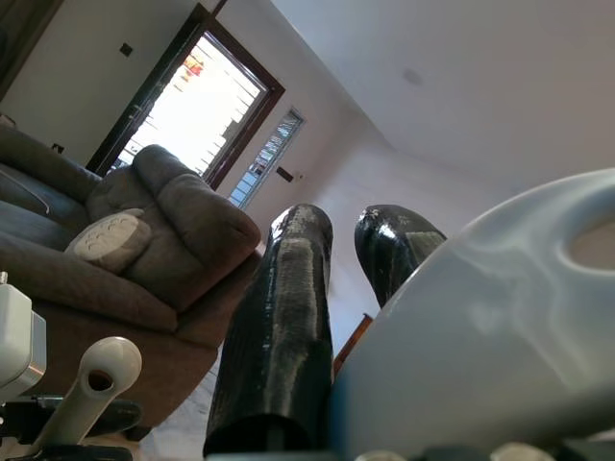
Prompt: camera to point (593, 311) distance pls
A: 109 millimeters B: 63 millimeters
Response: B: 63 millimeters

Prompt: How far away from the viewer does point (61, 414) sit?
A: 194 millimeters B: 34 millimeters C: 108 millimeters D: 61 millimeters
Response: A: 194 millimeters

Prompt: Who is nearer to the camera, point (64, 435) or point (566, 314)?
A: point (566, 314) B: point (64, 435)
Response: A: point (566, 314)

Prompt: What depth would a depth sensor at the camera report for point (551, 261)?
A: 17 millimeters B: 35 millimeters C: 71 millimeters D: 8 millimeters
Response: C: 71 millimeters

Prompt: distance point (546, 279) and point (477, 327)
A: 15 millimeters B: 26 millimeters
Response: A: 15 millimeters

